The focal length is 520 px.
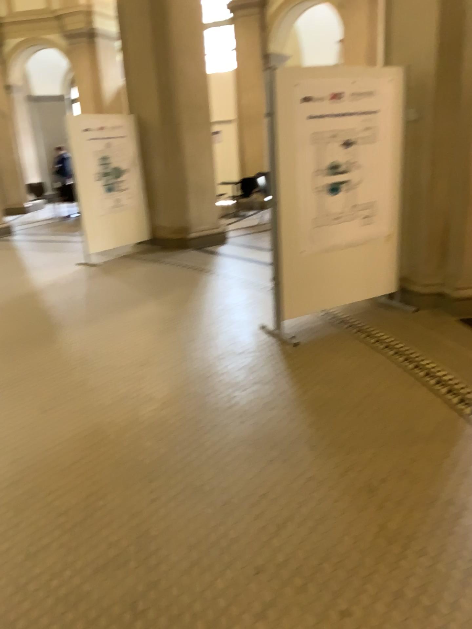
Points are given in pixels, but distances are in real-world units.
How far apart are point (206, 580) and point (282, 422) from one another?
3.72 feet

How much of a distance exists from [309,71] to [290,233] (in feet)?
3.73

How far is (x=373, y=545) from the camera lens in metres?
1.98

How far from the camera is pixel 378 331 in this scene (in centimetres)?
411

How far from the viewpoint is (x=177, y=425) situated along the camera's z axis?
9.59ft

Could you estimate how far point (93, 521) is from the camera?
86.9 inches

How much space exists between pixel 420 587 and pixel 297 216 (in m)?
2.67

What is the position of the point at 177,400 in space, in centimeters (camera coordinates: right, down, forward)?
(-37, 54, 320)

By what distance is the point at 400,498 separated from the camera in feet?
7.31

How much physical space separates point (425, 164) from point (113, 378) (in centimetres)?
296

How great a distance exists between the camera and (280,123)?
363 centimetres

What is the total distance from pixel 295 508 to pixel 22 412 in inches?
72.5

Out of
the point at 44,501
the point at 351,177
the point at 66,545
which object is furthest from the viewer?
the point at 351,177

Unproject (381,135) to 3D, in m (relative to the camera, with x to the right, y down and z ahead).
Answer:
(1.14, -1.40, 4.10)

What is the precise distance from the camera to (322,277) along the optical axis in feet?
13.7

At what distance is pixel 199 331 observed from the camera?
4348 millimetres

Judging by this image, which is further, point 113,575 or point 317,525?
point 317,525

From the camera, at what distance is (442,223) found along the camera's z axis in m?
4.27

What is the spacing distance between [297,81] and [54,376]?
268cm

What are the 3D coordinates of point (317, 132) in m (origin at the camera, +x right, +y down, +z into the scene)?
(0.59, -1.32, 3.82)

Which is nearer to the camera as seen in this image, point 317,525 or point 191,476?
point 317,525

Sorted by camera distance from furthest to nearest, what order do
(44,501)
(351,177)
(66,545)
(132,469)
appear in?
(351,177)
(132,469)
(44,501)
(66,545)

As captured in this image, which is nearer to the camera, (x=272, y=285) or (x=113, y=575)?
(x=113, y=575)
